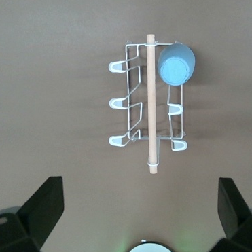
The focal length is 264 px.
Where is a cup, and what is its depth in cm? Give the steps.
Position in the image: (176, 64)
Edge pixels: (158, 64), (195, 64)
Size in the image = 195 - 158 = 37 px
Physical size ~ 7.0 cm
Depth = focal length * physical size / size in the image = 264 * 7.0 / 37 = 49.9 cm
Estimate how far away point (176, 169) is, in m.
0.67
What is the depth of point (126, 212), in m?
0.69
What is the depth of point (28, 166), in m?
0.68
